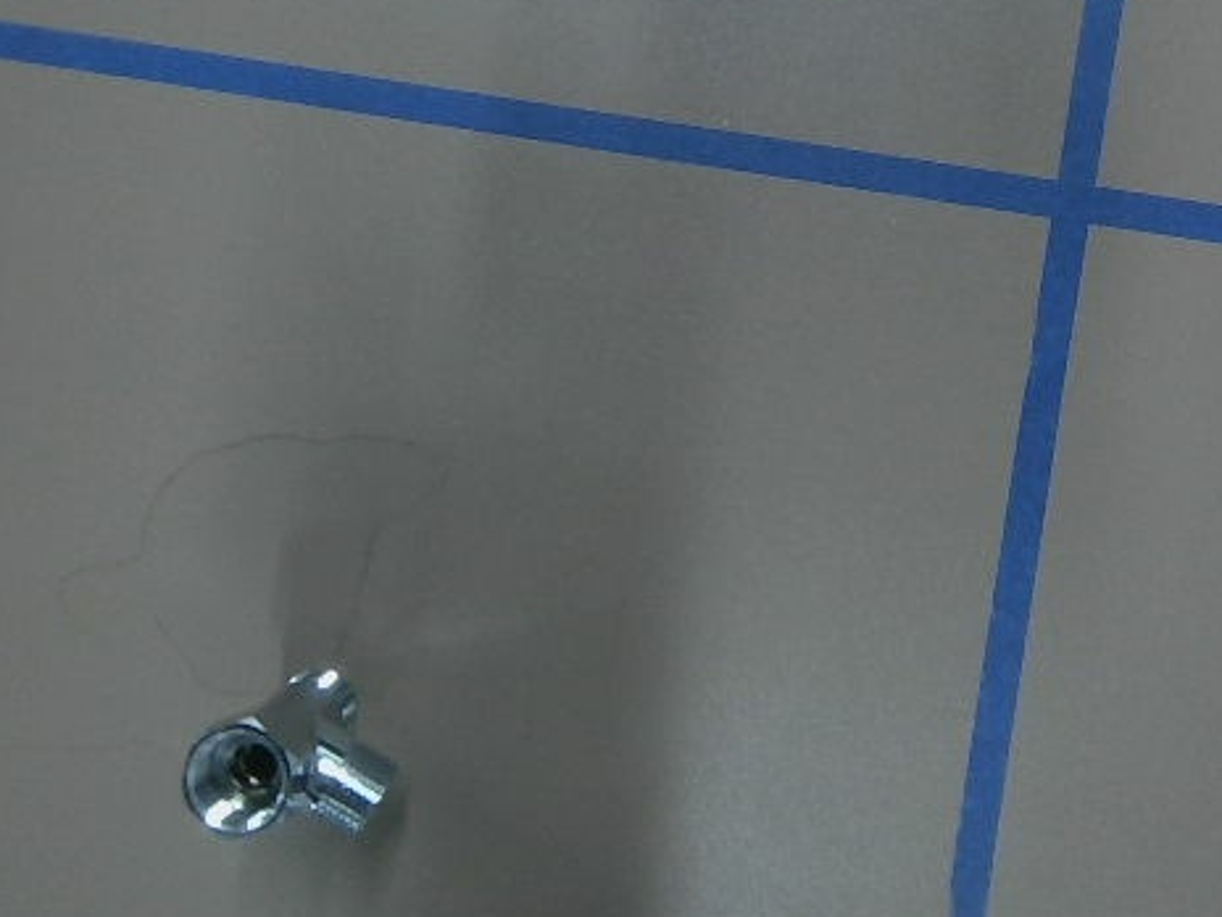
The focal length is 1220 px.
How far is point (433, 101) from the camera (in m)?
0.332
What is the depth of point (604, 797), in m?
0.324
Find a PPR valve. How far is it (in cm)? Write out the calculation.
Location: (291, 757)
Edges: (209, 828), (353, 736)
Span in the image = √((353 − 209)² + (828 − 736)²) = 171 px
Actual span ≈ 4.1 cm
Depth = focal length × actual span ÷ span in the image = 1220 × 4.1 ÷ 171 = 29.3 cm
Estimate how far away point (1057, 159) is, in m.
0.327
